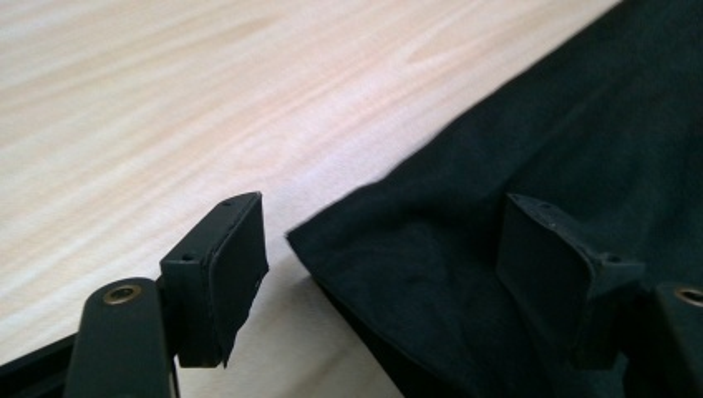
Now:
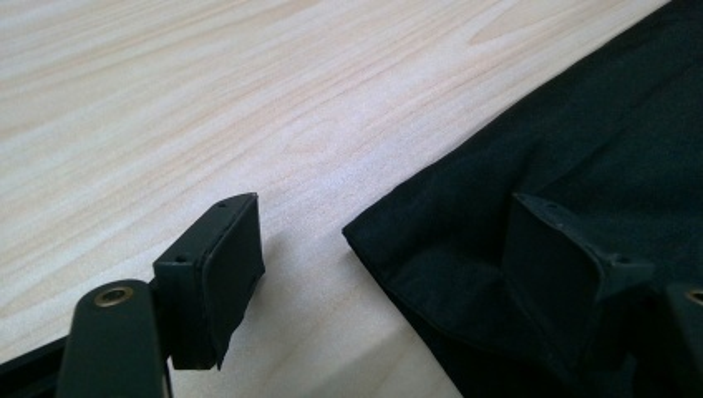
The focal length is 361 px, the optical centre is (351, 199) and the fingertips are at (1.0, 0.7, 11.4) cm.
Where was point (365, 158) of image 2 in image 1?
[311, 171]
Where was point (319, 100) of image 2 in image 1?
[268, 118]
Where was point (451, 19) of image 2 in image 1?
[392, 39]
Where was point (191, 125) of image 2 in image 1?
[147, 144]
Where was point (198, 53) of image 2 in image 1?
[154, 76]
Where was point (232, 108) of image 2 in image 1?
[187, 127]
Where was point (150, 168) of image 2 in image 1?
[108, 186]
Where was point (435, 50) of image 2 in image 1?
[376, 69]
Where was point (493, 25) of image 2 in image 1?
[429, 45]
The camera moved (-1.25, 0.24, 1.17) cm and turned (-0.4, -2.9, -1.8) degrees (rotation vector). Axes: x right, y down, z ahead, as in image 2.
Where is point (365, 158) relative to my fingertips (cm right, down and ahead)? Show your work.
In image 1: (311, 171)
Lens distortion: small
Corrected for the turn = (311, 171) rotated by (0.4, 2.9, 1.8) degrees = (330, 168)
Disparity in x = 330 - 365 = -35 px
Pixels from centre = 330 - 351 = -21 px
Depth = (focal length * move right - pixels from centre * move ahead) / disparity = (361 * (-1.25) - (-21) * 1.17) / (-35) = (-451.25 - (-24.57)) / (-35) = -426.68 / (-35) = 12.2 cm
Right of the camera = (x - centre x) * depth / focal length = (365 - 351) * 12.2 / 361 = 0.5 cm
Down from the camera = (y - centre y) * depth / focal length = (158 - 199) * 12.2 / 361 = -1.4 cm
From the fingertips = (right, down, depth) - fingertips = (0.5, -1.4, 12.2) - (1.0, 0.7, 11.4) = (-0.5, -2.1, 0.8) cm
Is that point where the fingertips would close? maybe
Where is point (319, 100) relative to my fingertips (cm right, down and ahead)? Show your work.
In image 1: (268, 118)
Lens distortion: small
Corrected for the turn = (268, 118) rotated by (0.4, 2.9, 1.8) degrees = (290, 114)
Disparity in x = 290 - 319 = -29 px
Pixels from centre = 290 - 351 = -61 px
Depth = (focal length * move right - pixels from centre * move ahead) / disparity = (361 * (-1.25) - (-61) * 1.17) / (-29) = (-451.25 - (-71.37)) / (-29) = -379.88 / (-29) = 13.1 cm
Right of the camera = (x - centre x) * depth / focal length = (319 - 351) * 13.1 / 361 = -1.2 cm
Down from the camera = (y - centre y) * depth / focal length = (100 - 199) * 13.1 / 361 = -3.6 cm
From the fingertips = (right, down, depth) - fingertips = (-1.2, -3.6, 13.1) - (1.0, 0.7, 11.4) = (-2.2, -4.3, 1.7) cm
Is that point where the fingertips would close? no
